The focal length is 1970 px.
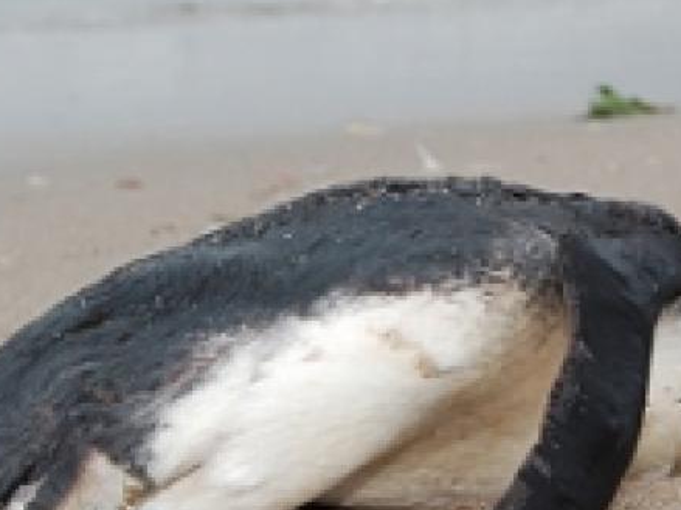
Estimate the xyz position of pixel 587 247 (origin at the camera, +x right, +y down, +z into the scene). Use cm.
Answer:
(44, -1, 350)

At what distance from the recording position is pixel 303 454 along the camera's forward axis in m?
3.31

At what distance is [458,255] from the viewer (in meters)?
3.45

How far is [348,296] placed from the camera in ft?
11.1

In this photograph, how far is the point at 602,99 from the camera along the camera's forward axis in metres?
11.4

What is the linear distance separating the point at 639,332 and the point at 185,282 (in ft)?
2.68

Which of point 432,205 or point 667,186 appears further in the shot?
point 667,186

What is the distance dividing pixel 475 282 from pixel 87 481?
2.37ft

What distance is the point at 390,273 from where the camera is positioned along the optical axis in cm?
342

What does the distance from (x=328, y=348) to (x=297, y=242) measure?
34cm

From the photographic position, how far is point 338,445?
333 centimetres

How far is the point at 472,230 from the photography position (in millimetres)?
3517

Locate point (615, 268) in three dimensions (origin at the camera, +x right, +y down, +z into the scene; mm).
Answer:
(484, 26, 3466)

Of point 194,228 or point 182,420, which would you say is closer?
point 182,420

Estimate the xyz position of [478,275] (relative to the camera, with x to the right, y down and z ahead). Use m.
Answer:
(0.24, 0.04, 3.41)

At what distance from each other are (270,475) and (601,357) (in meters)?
0.59

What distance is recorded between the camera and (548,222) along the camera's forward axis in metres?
3.61

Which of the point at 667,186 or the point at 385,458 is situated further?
the point at 667,186

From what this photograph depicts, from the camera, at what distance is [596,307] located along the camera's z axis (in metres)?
3.40

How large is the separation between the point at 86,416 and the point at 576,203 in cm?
104

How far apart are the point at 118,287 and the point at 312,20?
1498 cm
